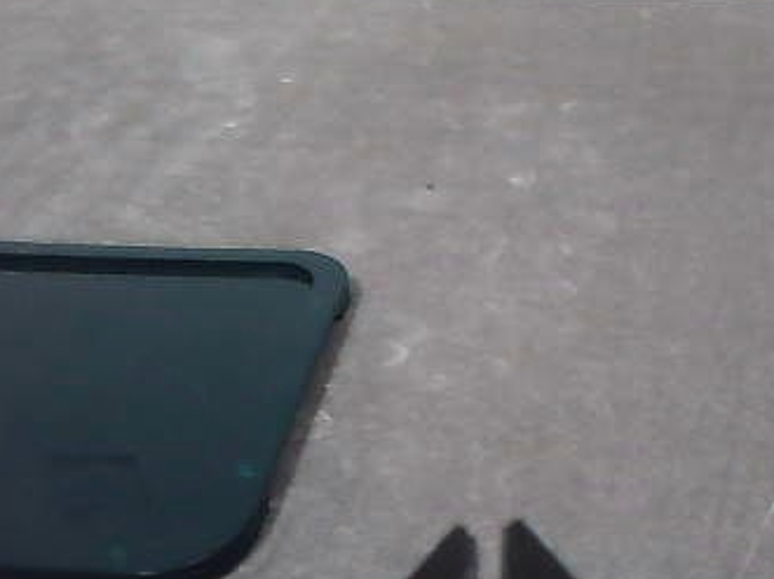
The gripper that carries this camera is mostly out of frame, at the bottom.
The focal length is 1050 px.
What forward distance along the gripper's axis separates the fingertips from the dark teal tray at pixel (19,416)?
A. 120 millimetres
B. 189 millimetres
B.

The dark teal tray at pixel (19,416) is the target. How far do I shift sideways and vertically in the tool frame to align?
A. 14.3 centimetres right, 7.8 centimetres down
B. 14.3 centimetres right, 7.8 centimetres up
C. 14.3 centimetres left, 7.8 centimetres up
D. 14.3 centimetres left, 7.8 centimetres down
D.

